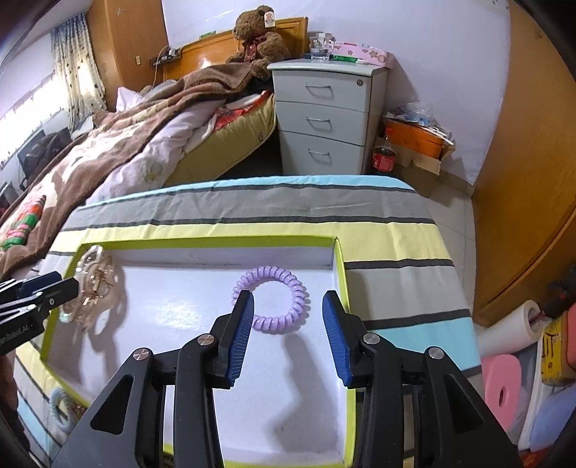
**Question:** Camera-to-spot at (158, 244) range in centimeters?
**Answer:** approx. 17.0 cm

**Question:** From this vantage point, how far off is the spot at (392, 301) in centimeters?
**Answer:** approx. 15.3 cm

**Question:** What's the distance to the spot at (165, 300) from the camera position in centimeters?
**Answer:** approx. 16.2 cm

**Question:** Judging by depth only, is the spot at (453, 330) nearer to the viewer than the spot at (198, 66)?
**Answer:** yep

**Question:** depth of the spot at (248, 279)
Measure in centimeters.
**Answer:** approx. 16.7 cm

